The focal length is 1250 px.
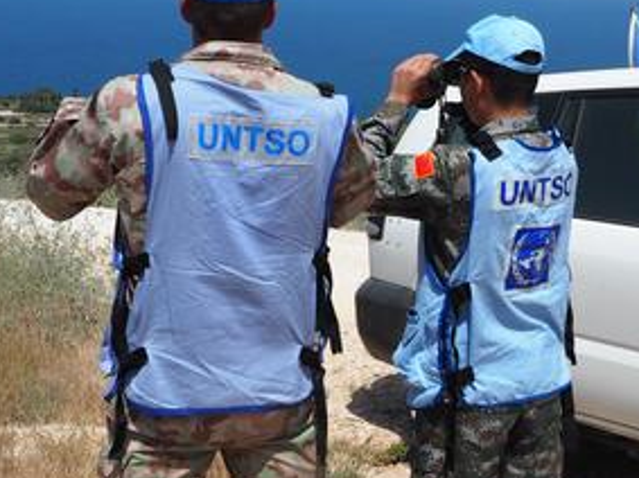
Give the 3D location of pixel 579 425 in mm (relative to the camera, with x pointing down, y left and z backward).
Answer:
(757, -1055, -5002)

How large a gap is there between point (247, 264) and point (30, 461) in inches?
99.4

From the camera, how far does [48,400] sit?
6011 mm

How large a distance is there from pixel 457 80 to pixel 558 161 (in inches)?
13.7

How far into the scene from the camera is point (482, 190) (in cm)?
322

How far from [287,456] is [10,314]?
14.4 feet

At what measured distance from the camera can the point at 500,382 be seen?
3.30m

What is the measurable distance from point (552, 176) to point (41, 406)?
340cm

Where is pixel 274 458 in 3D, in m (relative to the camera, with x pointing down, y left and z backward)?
(0.53, 0.11, -3.02)

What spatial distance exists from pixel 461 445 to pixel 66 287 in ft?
16.2

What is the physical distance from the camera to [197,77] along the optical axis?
2.79 meters

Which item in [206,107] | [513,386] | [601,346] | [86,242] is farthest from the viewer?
[86,242]

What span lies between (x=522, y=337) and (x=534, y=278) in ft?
0.53

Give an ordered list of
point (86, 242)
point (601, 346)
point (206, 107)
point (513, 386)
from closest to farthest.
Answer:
point (206, 107) < point (513, 386) < point (601, 346) < point (86, 242)

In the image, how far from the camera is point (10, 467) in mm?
4949

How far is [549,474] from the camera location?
11.4 ft

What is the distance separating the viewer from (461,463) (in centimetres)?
339

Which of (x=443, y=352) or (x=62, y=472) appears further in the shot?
(x=62, y=472)

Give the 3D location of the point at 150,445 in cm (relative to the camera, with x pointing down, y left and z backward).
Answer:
(49, 40, -295)

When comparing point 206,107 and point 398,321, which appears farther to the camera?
point 398,321

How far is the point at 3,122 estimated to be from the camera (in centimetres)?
4725

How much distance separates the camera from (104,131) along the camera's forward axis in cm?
280
